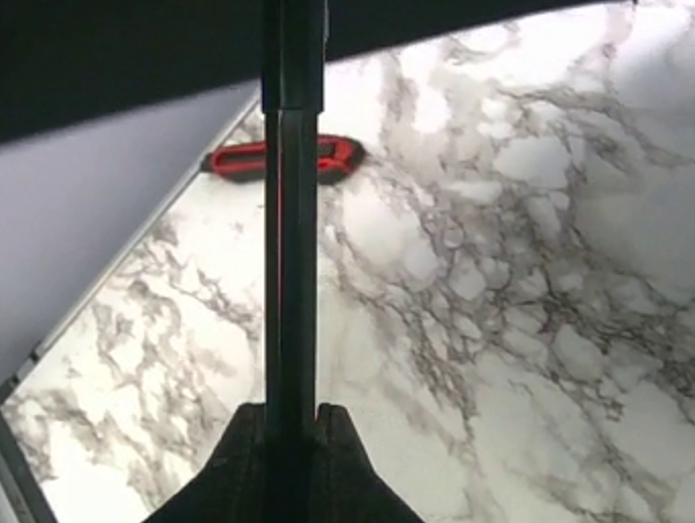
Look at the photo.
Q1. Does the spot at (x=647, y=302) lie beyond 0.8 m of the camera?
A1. no

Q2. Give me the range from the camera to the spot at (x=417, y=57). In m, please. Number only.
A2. 0.660

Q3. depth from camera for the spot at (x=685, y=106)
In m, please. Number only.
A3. 0.525

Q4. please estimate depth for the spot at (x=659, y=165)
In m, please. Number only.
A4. 0.516

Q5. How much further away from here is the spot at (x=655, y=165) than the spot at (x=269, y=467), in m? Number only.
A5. 0.410

